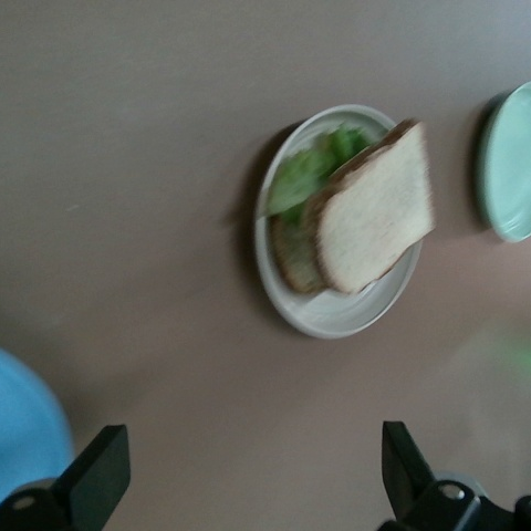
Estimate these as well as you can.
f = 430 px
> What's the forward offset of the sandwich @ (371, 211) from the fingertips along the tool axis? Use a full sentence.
Counting only the direction the gripper points, the sandwich @ (371, 211) is ahead of the jaw tips by 0.187 m.
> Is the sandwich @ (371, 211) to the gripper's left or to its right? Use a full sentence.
To line up with the sandwich @ (371, 211), the gripper must shift right.
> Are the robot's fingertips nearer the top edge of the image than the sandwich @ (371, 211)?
No.
